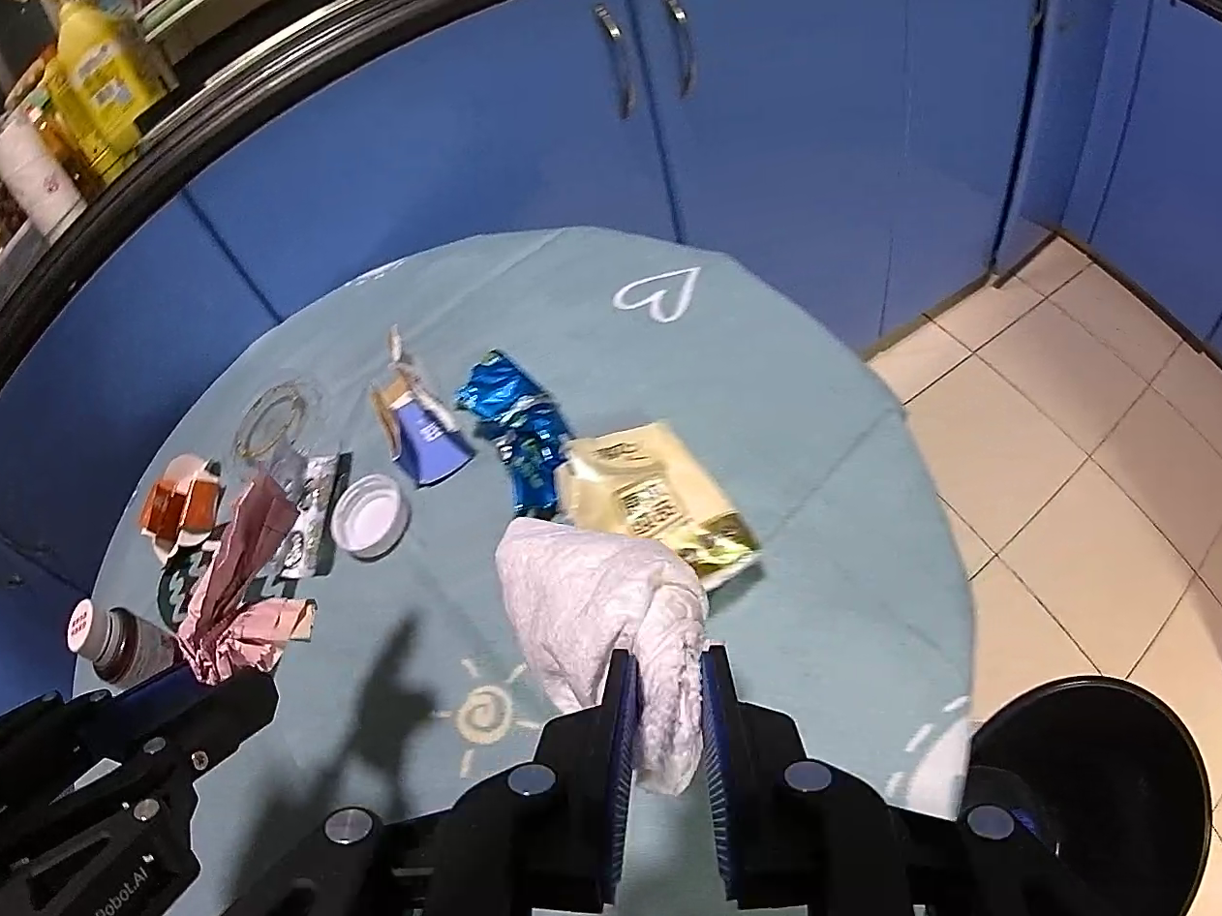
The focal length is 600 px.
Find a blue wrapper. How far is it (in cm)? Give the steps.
Position in the image: (519, 418)
Edge pixels: (496, 447), (560, 414)
Span in the image = √((560 − 496)² + (447 − 414)²) = 72 px
True span ≈ 3.1 cm
Depth = focal length × true span ÷ span in the image = 600 × 3.1 ÷ 72 = 25.8 cm
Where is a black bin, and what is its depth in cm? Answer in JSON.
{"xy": [1094, 763], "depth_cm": 36.1}
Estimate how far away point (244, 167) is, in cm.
27.7
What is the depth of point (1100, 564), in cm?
75.0
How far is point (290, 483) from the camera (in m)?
0.271
